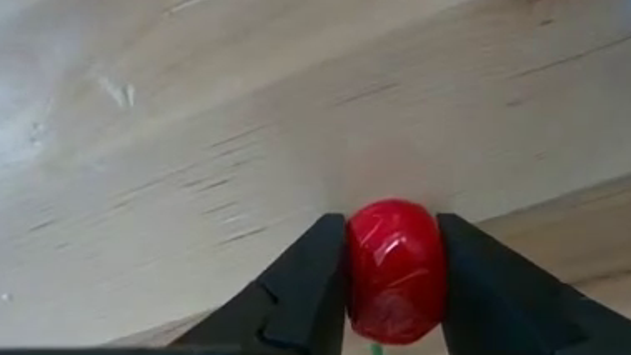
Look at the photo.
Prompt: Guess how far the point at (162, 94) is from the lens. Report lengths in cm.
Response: 9.8 centimeters

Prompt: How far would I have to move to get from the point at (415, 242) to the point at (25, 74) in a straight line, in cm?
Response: 7.5 centimeters

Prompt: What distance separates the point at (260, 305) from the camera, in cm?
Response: 6.9 centimeters

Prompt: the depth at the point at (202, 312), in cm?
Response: 12.8 centimeters

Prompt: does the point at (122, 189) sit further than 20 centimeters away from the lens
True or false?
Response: False

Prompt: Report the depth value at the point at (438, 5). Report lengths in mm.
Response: 85 millimeters

